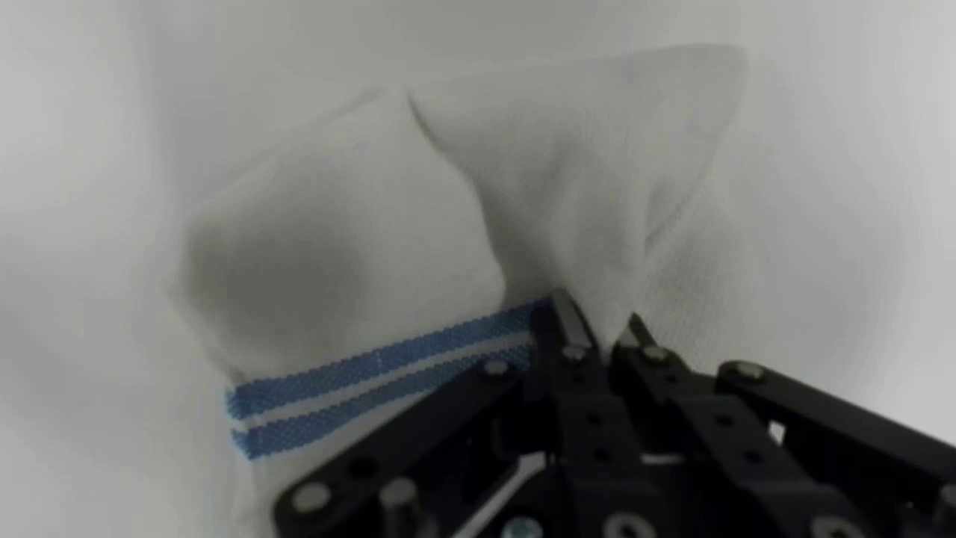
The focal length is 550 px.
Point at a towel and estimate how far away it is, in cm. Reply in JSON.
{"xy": [486, 189], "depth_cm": 15.7}
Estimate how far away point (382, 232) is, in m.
0.154
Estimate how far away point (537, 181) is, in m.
0.153
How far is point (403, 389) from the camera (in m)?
0.161
